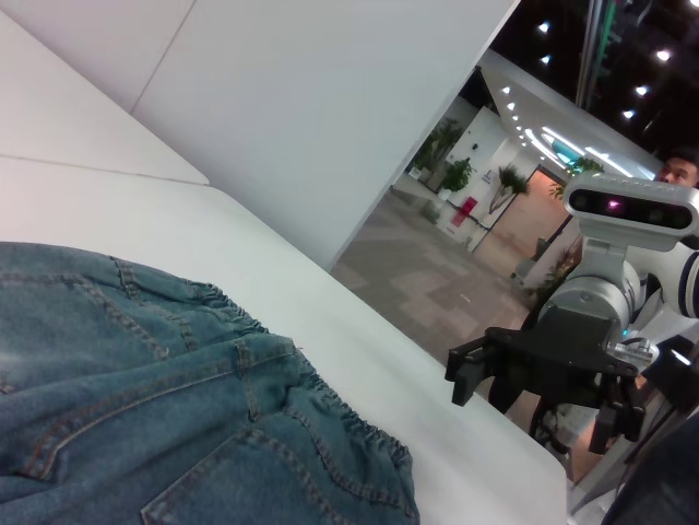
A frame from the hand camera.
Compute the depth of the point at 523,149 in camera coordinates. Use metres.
5.40
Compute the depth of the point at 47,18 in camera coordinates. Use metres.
1.02
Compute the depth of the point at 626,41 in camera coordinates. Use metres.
4.43
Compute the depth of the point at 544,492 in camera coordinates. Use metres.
0.67
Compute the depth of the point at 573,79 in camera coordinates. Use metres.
5.30
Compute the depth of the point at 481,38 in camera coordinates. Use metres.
0.84
